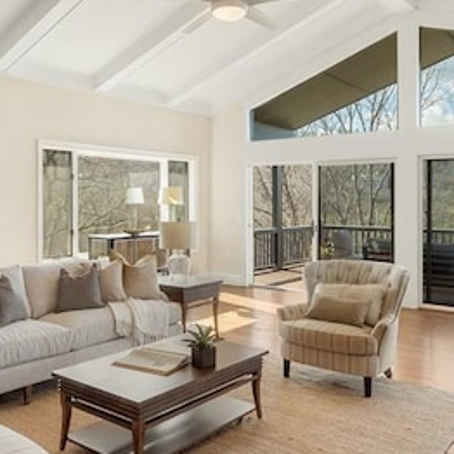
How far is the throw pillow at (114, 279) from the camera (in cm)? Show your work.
Opposite edges: (110, 261), (114, 302)
True span ≈ 35.8 cm
Span in the image = √((114 − 110)² + (302 − 261)²) = 41 px
Focal length ≈ 540 px
Depth = focal length × true span ÷ span in the image = 540 × 35.8 ÷ 41 = 471.5 cm
